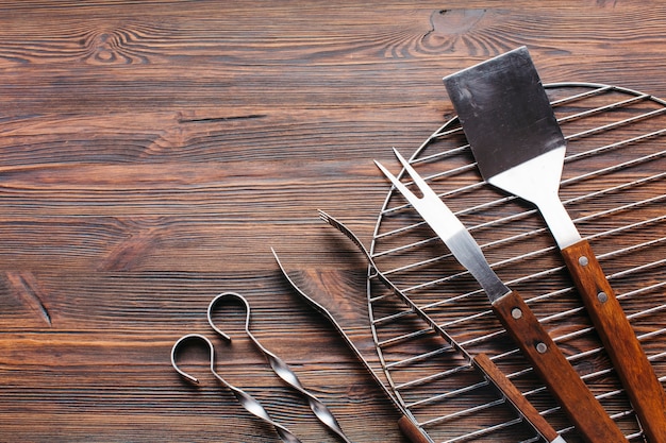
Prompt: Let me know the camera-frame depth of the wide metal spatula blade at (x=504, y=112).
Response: 100.1cm

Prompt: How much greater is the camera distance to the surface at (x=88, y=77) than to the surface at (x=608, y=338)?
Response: 16.8cm

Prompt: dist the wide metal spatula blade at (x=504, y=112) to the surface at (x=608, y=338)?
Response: 24.0cm

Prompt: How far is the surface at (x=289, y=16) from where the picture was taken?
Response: 109.2cm

